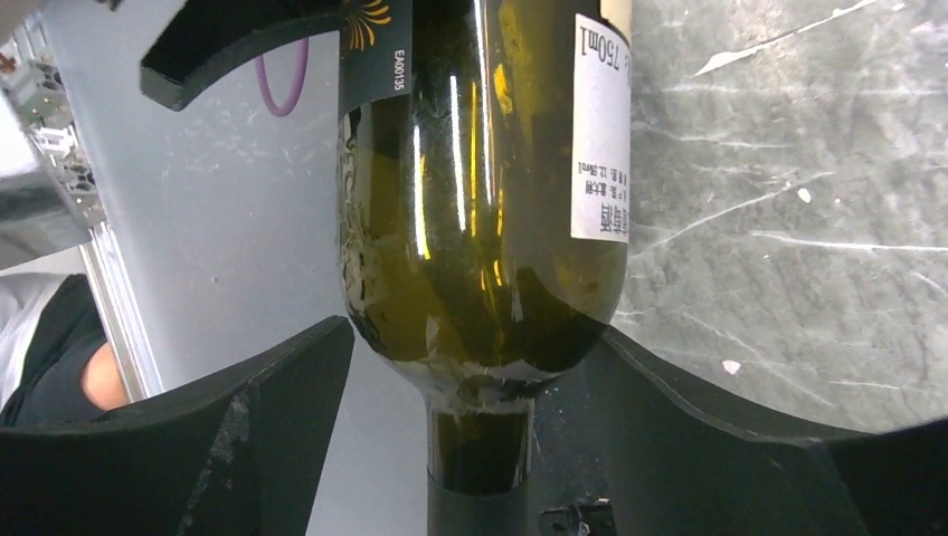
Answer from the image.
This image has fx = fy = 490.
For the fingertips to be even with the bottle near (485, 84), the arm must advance 8 millimeters.
